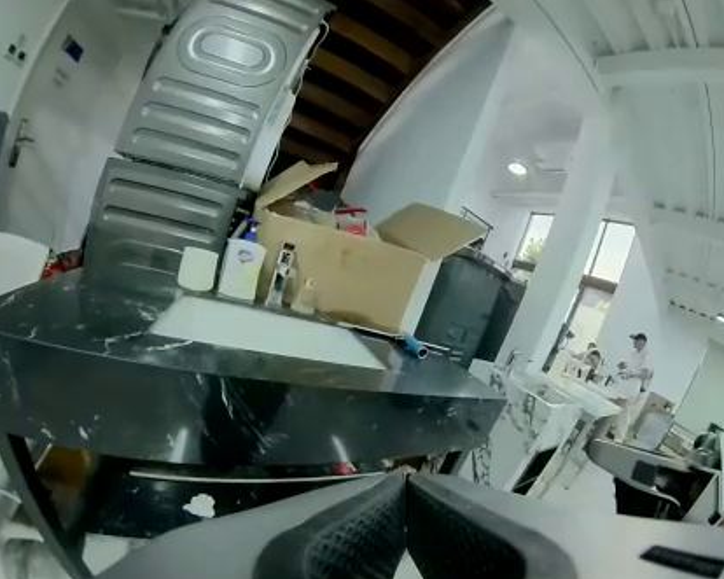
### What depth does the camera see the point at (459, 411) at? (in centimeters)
Around 48.3 cm

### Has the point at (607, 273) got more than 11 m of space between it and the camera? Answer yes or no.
No

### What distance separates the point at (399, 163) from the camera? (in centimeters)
Around 183.0 cm

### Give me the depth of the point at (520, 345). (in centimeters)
Around 151.6 cm

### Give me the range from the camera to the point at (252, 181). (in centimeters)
Around 100.2 cm

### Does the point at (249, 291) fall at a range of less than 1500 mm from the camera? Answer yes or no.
Yes

